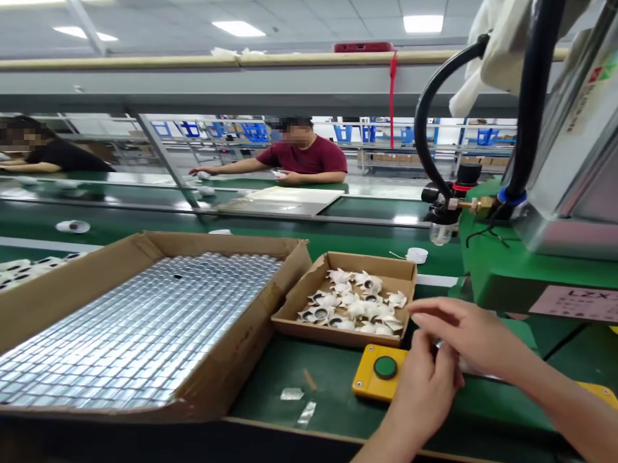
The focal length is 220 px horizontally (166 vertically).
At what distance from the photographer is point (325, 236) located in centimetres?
150.1

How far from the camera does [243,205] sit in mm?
1039

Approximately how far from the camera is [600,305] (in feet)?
0.21

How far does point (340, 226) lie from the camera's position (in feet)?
4.55

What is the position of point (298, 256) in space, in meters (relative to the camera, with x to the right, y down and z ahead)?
(-0.018, 0.067, 0.481)

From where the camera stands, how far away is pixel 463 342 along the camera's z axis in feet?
0.55

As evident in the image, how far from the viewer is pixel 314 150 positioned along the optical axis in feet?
4.95

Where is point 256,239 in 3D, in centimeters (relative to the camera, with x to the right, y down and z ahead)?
(-10.9, 2.2, 56.9)

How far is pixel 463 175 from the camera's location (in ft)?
0.77

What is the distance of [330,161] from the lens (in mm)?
1470

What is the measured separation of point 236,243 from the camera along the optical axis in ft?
1.96
